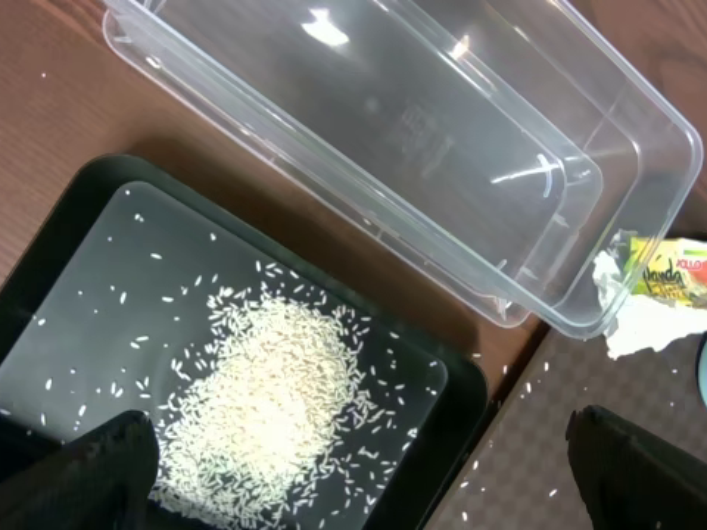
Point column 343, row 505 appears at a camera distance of 323 millimetres.
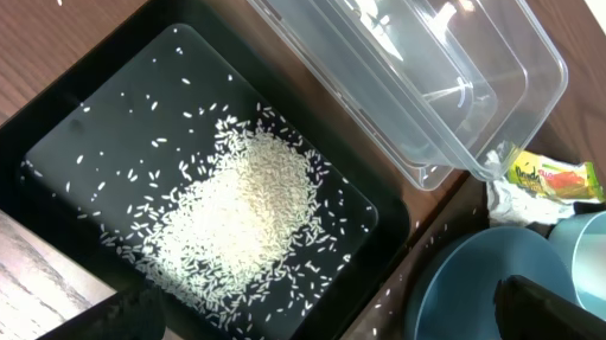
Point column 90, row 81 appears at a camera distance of 286 millimetres.
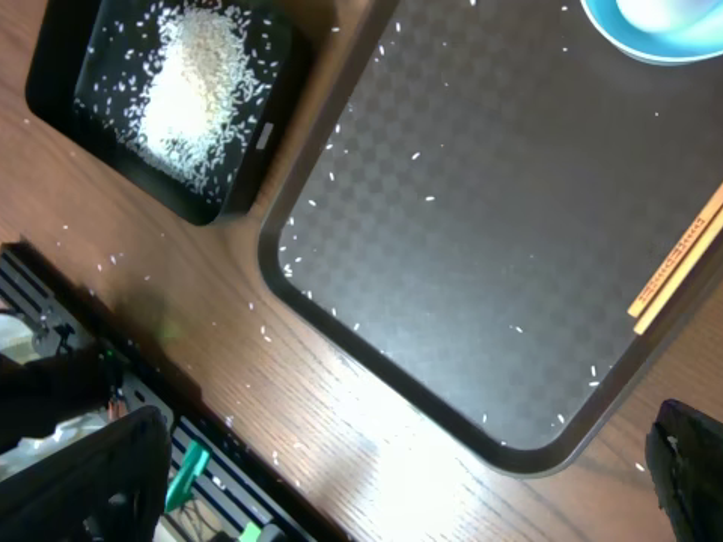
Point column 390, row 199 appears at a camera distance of 379 millimetres.
